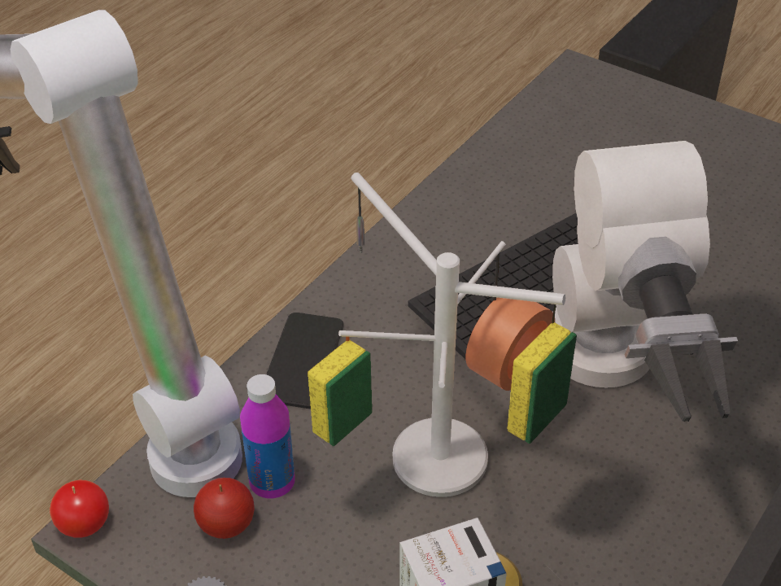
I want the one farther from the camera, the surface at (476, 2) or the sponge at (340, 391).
the surface at (476, 2)
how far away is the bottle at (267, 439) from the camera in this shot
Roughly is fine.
approximately 130 centimetres
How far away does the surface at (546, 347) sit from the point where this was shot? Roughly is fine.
approximately 117 centimetres
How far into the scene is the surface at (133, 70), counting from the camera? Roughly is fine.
approximately 113 centimetres
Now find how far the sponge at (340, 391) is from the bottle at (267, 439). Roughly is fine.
approximately 14 centimetres
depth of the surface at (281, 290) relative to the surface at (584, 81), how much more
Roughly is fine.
approximately 61 centimetres
